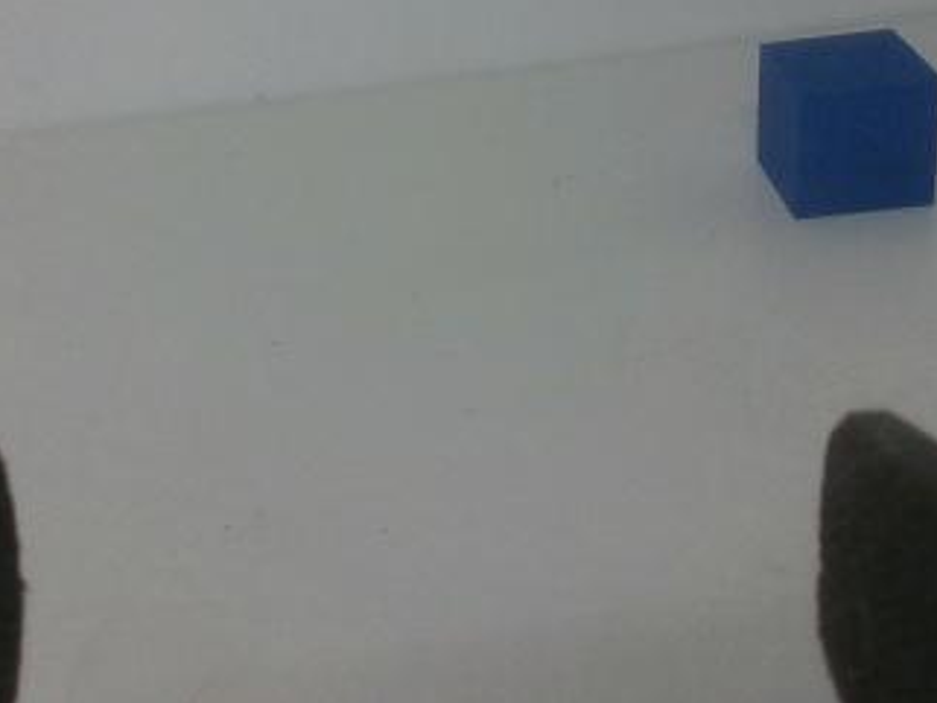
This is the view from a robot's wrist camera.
Question: Find the left/right offset of the blue cube relative to the tips of the gripper.
Answer: right 6.4 inches

Question: How far ahead, along the approach direction, is the blue cube from the gripper fingers?
Answer: about 13.7 inches

